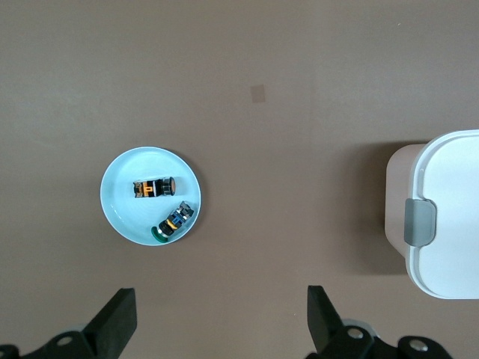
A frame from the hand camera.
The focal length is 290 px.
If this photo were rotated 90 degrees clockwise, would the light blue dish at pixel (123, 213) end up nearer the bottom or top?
top

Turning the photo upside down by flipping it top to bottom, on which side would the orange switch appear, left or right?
left

